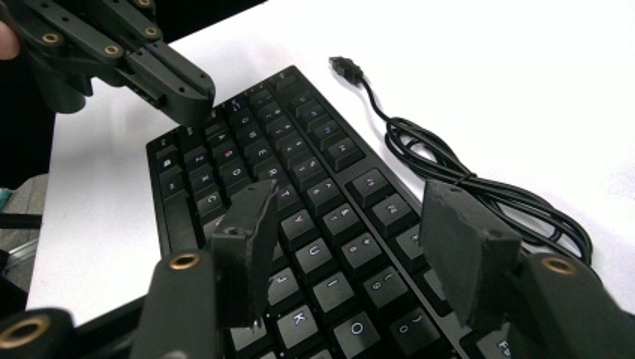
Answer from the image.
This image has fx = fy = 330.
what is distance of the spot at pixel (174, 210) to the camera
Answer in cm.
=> Looks like 19 cm.
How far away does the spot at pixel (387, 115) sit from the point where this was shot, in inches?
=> 8 in, roughly.
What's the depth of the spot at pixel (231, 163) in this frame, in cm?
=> 20 cm, roughly.
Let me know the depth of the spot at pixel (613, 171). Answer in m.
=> It's roughly 0.16 m from the lens.
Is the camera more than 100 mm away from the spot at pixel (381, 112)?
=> yes
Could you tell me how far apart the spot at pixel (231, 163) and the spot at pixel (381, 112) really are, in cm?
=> That's roughly 10 cm.
